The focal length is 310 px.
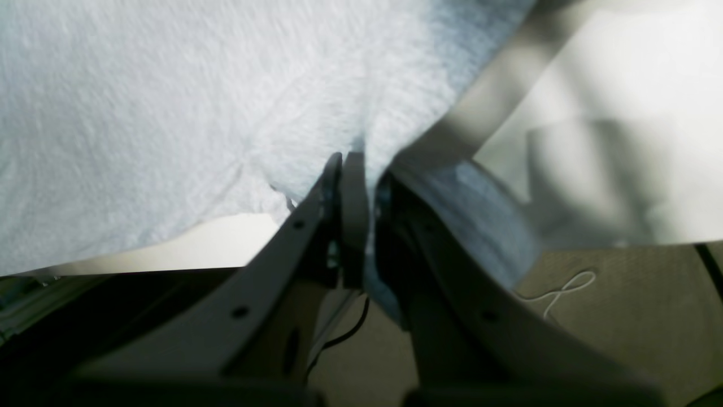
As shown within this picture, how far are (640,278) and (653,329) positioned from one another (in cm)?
17.2

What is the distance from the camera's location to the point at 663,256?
755mm

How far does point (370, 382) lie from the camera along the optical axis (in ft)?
4.998

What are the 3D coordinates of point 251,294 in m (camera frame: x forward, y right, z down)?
(0.062, -0.022, 0.018)

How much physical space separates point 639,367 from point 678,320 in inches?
7.99

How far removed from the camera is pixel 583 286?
87.6cm

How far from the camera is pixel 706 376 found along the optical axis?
0.826 metres

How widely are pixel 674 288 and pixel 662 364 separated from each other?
27.2cm

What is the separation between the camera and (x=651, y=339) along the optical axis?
0.854 metres

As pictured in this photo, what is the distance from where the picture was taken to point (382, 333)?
132.3 centimetres

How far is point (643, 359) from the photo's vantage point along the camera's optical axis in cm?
88.9

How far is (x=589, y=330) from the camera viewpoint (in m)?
0.924

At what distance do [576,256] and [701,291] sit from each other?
27.9 cm

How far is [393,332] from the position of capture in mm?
1291

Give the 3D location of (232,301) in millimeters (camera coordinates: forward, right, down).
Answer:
(60, -25, 19)

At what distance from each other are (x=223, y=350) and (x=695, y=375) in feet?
4.311

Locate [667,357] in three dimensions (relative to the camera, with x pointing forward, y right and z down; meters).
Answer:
(0.853, 0.857, 0.431)
